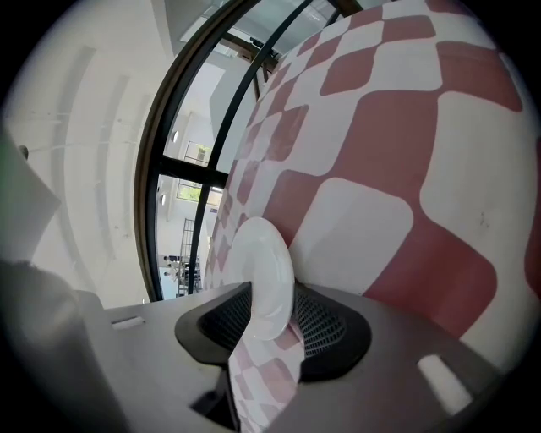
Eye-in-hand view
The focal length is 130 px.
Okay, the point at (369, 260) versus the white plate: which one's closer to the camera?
The point at (369, 260).
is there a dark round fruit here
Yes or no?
No.
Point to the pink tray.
Not found.
